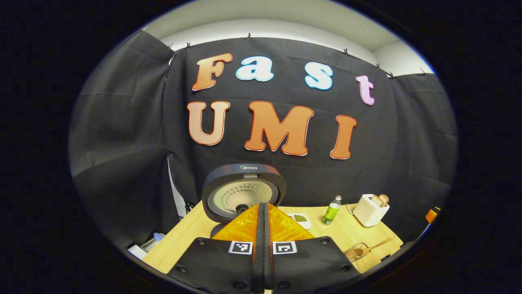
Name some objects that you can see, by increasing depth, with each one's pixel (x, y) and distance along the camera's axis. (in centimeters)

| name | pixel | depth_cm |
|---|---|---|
| green label bottle | [334, 206] | 51.0 |
| blue letter | [319, 78] | 64.9 |
| blue letter | [258, 67] | 67.7 |
| orange letter | [346, 123] | 68.4 |
| orange letter | [214, 65] | 69.0 |
| orange letter | [266, 120] | 72.4 |
| orange letter | [195, 109] | 77.5 |

